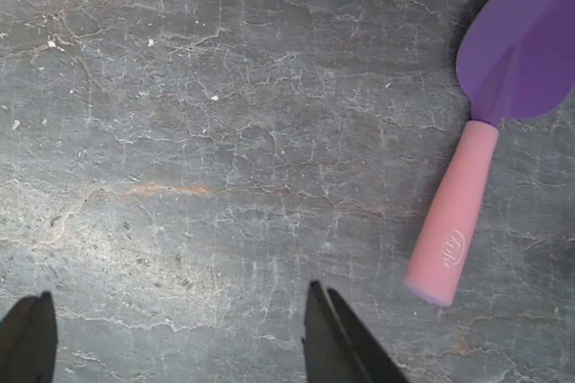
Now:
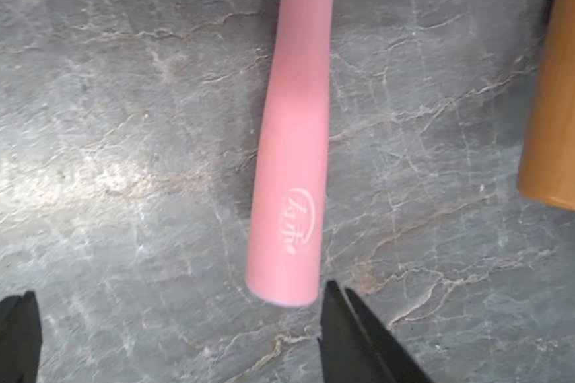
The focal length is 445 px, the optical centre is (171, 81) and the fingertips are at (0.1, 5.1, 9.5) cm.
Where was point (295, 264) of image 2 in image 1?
[446, 275]
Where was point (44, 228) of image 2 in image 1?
[278, 203]
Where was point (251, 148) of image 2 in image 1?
[418, 208]
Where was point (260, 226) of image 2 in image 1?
[426, 247]
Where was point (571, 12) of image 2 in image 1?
out of view
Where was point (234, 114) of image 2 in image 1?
[413, 184]
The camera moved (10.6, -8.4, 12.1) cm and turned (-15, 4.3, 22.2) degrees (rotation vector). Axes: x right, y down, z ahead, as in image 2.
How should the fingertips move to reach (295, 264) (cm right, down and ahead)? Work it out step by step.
Match in image 1: (446, 275)
Lens distortion: small
With the camera's turn undone = (446, 275) rotated by (15, -4.3, -22.2) degrees = (418, 46)
Disparity in y = 46 - 264 = -218 px
Pixels from centre = 46 - 81 = -35 px
Depth = (focal length * move down - pixels from centre * move ahead) / disparity = (445 * (-8.4) - (-35) * 12.1) / (-218) = (-3738 - (-423.5)) / (-218) = -3314.5 / (-218) = 15.2 cm
Right of the camera ~ 4.2 cm
Down from the camera ~ 5.8 cm
From the fingertips = (right, down, depth) - fingertips = (4.2, 5.8, 15.2) - (0.1, 5.1, 9.5) = (4.1, 0.7, 5.7) cm
Between the fingers? no
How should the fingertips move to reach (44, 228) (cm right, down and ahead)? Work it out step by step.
Match in image 1: (278, 203)
Lens distortion: small
With the camera's turn undone = (278, 203) rotated by (15, -4.3, -22.2) degrees = (256, 45)
Disparity in x = 256 - 44 = 212 px
Pixels from centre = 256 - 171 = 85 px
Depth = (focal length * move right - pixels from centre * move ahead) / disparity = (445 * 10.6 - 85 * 12.1) / 212 = (4717 - 1028.5) / 212 = 3688.5 / 212 = 17.4 cm
Right of the camera ~ -5.0 cm
Down from the camera ~ 5.4 cm
From the fingertips = (right, down, depth) - fingertips = (-5.0, 5.4, 17.4) - (0.1, 5.1, 9.5) = (-5.1, 0.3, 7.9) cm
Between the fingers? no
